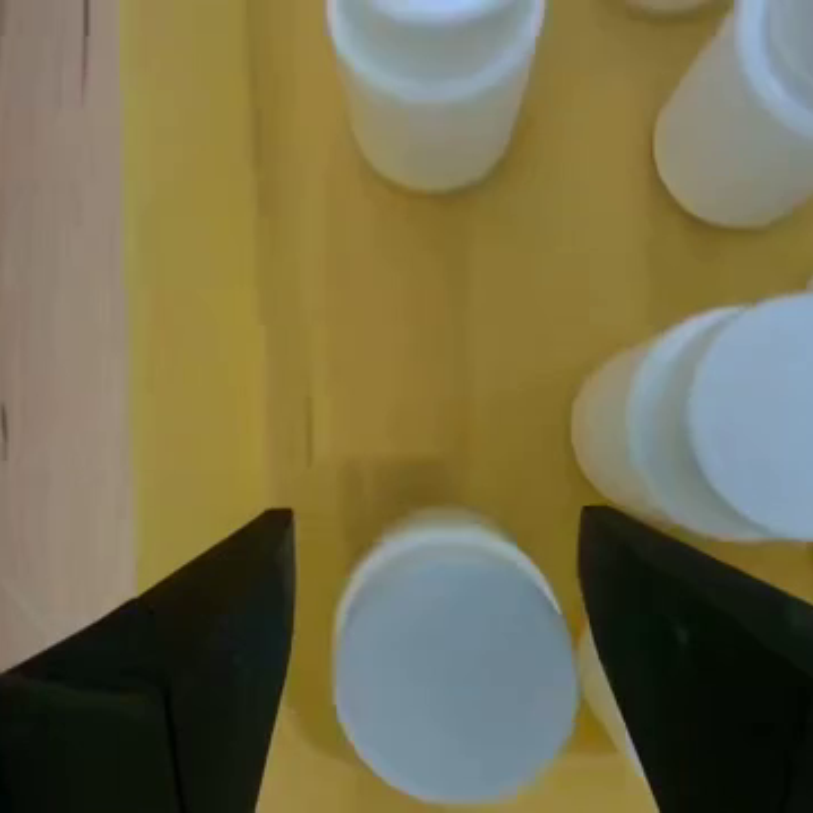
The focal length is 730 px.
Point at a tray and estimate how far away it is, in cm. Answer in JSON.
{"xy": [330, 296], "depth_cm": 18.1}
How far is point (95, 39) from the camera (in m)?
0.19
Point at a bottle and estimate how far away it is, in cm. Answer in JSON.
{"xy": [452, 665], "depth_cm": 10.4}
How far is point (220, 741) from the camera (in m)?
0.07
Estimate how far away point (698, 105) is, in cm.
14.7
